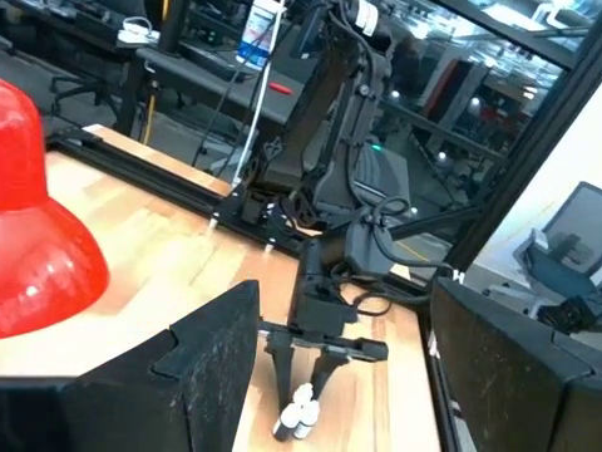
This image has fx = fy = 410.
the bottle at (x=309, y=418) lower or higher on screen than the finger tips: lower
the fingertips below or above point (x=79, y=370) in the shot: above
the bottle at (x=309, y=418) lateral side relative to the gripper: left
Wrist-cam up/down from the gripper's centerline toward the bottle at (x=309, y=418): down
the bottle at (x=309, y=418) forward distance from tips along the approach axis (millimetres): 232
